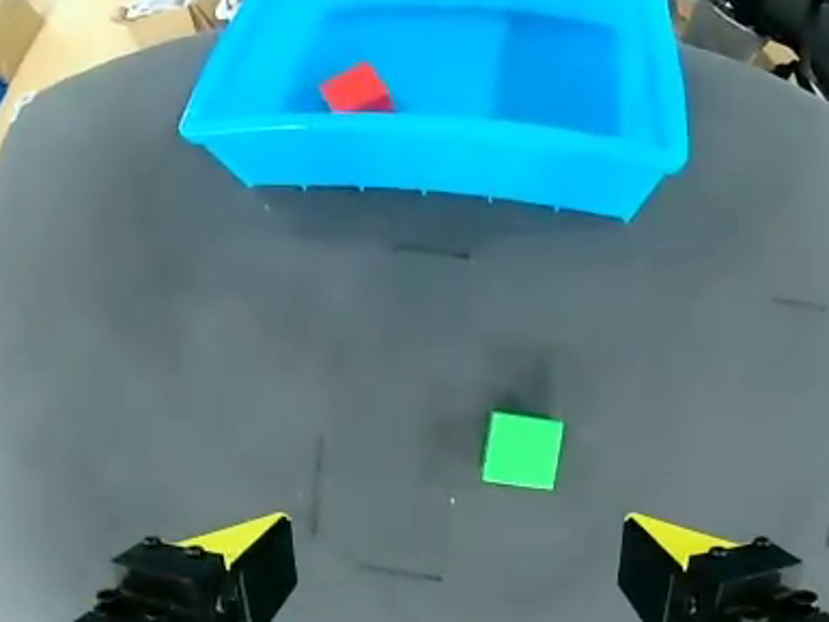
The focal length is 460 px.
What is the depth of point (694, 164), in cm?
22.1
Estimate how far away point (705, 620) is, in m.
0.066
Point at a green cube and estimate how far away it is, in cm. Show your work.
Position in the image: (524, 448)
Edge pixels: (484, 445), (559, 456)
Apparent size = √((559 − 484)² + (456 − 445)²) = 76 px
Real size ≈ 3.0 cm
Distance = focal length × real size / apparent size = 460 × 3.0 / 76 = 18.2 cm
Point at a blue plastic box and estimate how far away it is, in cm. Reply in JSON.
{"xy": [440, 162], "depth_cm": 18.7}
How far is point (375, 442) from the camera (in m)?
0.210
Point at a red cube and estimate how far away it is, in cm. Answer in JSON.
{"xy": [356, 87], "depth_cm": 19.8}
